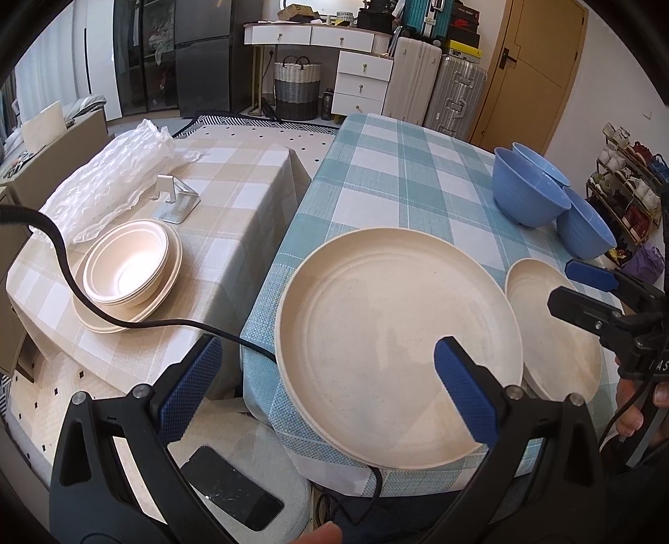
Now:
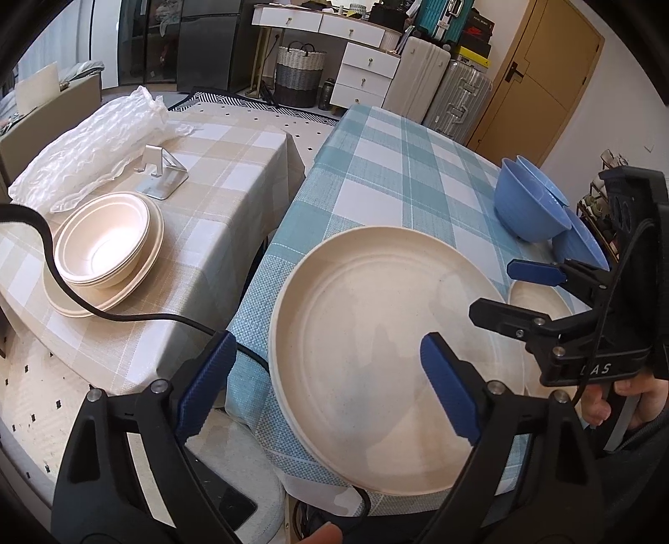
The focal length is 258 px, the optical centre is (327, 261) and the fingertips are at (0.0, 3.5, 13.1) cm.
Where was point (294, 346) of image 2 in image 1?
[298, 341]
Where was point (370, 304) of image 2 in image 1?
[369, 300]
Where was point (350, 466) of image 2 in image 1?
[359, 446]
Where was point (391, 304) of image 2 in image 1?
[389, 298]
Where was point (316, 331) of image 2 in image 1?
[319, 327]
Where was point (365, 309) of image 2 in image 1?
[365, 304]
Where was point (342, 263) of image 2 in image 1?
[340, 264]
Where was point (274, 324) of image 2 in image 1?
[278, 323]
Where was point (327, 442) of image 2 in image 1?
[332, 422]
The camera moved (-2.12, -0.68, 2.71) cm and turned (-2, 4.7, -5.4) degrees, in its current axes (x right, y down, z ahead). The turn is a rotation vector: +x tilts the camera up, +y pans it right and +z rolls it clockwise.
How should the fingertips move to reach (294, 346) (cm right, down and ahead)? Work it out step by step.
Match in image 1: (298, 341)
Lens distortion: small
Without the rotation = (298, 341) rotated by (2, -4.7, 5.4) degrees = (270, 328)
Disparity in x = 270 - 294 = -24 px
Pixels from centre = 270 - 327 = -57 px
Depth = (focal length * move right - pixels from centre * move ahead) / disparity = (258 * (-2.12) - (-57) * 2.71) / (-24) = (-546.96 - (-154.47)) / (-24) = -392.49 / (-24) = 16.4 cm
Right of the camera: about -2.2 cm
Down from the camera: about 5.6 cm
Offset = (right, down, depth) - fingertips = (-2.2, 5.6, 16.4) - (0.0, 3.5, 13.1) = (-2.2, 2.1, 3.3) cm
Between the fingers? no
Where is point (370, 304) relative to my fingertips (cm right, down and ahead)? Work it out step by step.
Match in image 1: (369, 300)
Lens distortion: small
Without the rotation = (369, 300) rotated by (2, -4.7, 5.4) degrees = (344, 293)
Disparity in x = 344 - 370 = -26 px
Pixels from centre = 344 - 327 = 17 px
Depth = (focal length * move right - pixels from centre * move ahead) / disparity = (258 * (-2.12) - 17 * 2.71) / (-26) = (-546.96 - 46.07) / (-26) = -593.03 / (-26) = 22.8 cm
Right of the camera = (x - centre x) * depth / focal length = (370 - 327) * 22.8 / 258 = 3.8 cm
Down from the camera = (y - centre y) * depth / focal length = (304 - 261) * 22.8 / 258 = 3.8 cm
Offset = (right, down, depth) - fingertips = (3.8, 3.8, 22.8) - (0.0, 3.5, 13.1) = (3.8, 0.3, 9.7) cm
Between the fingers? no
